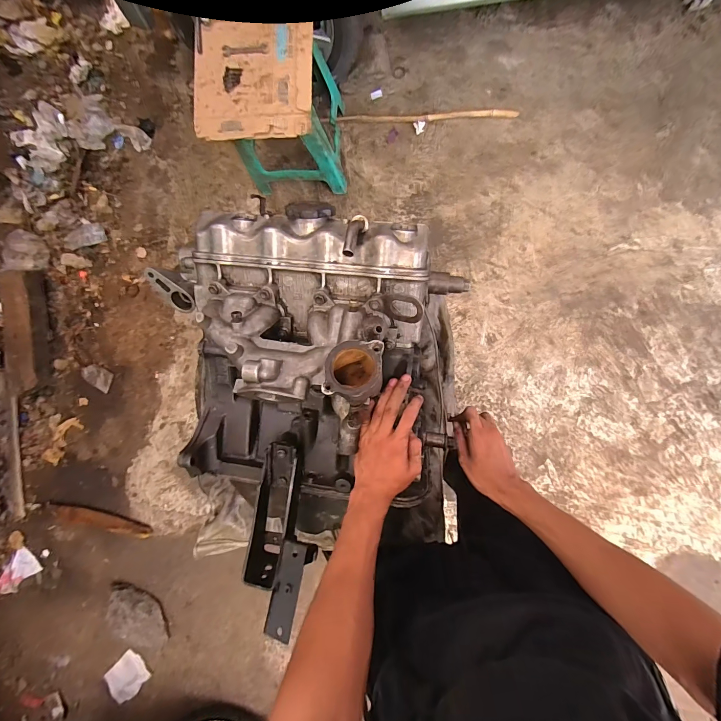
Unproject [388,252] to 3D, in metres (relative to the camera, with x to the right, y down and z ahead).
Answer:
(0.035, -0.134, 0.432)

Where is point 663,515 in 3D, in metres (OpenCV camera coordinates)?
(0.972, 0.498, 1.116)

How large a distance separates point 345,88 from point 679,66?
104.4 centimetres

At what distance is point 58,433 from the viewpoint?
1.312 metres

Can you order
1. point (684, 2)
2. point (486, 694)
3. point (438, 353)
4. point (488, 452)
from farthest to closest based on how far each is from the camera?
point (684, 2) → point (438, 353) → point (488, 452) → point (486, 694)

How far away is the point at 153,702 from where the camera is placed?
1.326 meters

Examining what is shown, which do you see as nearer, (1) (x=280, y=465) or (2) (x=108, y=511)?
(1) (x=280, y=465)

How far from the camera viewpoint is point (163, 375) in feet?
4.345

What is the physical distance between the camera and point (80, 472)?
131.4 centimetres

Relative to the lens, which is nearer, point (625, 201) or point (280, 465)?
point (280, 465)

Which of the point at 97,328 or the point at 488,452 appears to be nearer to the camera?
the point at 488,452

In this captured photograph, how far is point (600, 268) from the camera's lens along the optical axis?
45.03 inches

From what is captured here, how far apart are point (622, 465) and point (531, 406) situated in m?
0.339

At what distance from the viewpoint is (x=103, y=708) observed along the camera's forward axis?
1364 mm

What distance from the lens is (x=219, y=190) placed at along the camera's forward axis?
1343 mm

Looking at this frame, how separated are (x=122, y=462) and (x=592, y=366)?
175.1cm

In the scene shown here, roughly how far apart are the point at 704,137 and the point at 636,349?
2.309 ft

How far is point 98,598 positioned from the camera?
130.2 cm

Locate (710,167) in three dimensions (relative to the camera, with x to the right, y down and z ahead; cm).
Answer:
(112.7, -62.1, 112.1)

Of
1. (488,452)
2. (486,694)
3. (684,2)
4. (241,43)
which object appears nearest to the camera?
(486,694)

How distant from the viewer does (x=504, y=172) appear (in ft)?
3.945

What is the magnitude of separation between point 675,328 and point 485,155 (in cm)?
85.2

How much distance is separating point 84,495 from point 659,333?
2.103 metres
